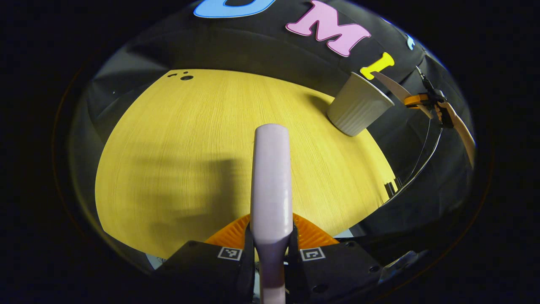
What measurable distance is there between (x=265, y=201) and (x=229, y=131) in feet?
0.69

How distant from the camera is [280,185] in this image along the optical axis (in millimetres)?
107

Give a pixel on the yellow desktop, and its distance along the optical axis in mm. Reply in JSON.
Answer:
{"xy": [177, 160], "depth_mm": 194}

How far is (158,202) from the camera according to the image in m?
0.14

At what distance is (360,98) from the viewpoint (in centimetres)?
29.7

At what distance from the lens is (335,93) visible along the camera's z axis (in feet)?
2.04

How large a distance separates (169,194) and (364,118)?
1.713ft

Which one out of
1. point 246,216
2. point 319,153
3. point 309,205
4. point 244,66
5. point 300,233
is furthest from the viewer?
point 244,66

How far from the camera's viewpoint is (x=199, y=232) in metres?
0.14

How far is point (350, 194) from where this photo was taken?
260 mm

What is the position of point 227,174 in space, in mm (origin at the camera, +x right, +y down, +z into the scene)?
(-69, 38, 213)

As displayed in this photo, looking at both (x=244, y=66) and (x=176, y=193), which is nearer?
(x=176, y=193)

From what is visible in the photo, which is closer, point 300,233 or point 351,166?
point 300,233

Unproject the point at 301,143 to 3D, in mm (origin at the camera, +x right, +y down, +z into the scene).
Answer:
(77, -30, 311)

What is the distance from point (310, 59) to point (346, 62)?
0.595 feet

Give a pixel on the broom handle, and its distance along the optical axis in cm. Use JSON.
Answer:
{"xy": [271, 177], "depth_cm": 11.0}

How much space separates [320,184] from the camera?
25.5cm

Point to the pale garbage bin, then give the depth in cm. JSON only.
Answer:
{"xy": [357, 110], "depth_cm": 32.7}

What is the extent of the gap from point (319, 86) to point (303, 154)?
0.52 m

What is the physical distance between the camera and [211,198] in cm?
18.2
